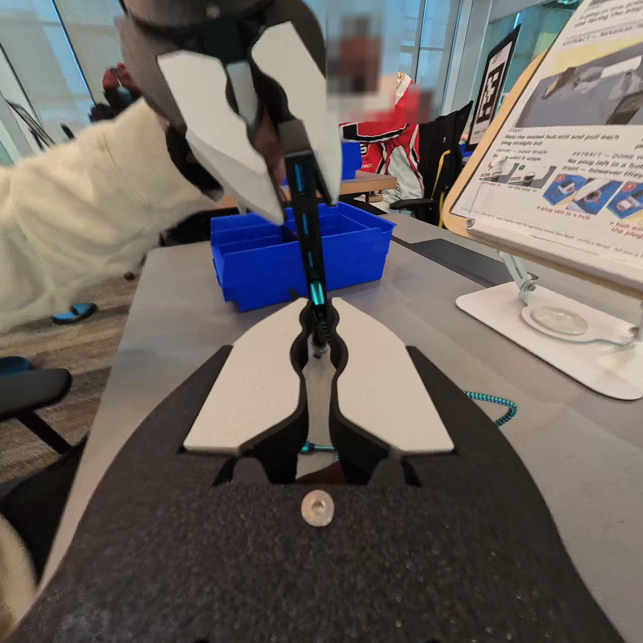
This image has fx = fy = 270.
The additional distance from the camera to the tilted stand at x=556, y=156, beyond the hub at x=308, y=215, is 174 mm.
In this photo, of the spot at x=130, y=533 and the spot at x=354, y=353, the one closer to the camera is the spot at x=130, y=533.
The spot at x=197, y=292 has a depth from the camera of 493 mm.
